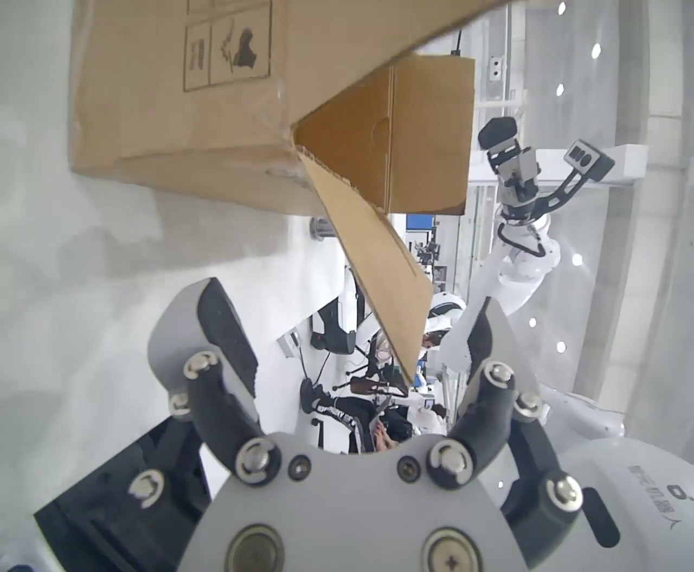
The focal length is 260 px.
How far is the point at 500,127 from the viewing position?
15.66 inches

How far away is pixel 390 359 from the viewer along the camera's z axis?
297.1 centimetres

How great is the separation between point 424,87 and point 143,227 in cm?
37.5

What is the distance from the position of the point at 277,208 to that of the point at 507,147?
0.377m

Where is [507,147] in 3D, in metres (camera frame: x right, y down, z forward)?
(0.248, -0.226, 0.410)

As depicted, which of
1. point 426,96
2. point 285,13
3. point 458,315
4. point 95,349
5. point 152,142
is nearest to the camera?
point 285,13

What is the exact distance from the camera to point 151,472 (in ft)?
0.217

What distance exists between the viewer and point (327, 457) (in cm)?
6.0

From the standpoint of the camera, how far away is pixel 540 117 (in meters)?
4.402

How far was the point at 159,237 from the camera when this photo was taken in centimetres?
22.1

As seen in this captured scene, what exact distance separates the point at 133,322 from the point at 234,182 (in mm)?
144

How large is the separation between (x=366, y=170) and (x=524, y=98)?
590.4 cm

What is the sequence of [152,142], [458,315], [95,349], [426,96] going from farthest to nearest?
[458,315], [426,96], [95,349], [152,142]

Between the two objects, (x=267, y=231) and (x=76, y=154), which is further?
(x=267, y=231)

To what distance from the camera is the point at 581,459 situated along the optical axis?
0.305 m

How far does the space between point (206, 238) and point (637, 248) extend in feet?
16.491

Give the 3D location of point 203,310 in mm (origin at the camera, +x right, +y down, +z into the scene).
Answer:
(-54, 9, 91)

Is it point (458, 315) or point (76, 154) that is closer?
point (76, 154)

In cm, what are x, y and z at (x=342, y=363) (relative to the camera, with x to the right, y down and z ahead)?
(-14.3, 97.6, 324.0)

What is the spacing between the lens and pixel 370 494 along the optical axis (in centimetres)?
5.4

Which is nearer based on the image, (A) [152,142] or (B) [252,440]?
(B) [252,440]

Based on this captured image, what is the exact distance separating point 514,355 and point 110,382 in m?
0.269

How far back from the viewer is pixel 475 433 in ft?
0.211
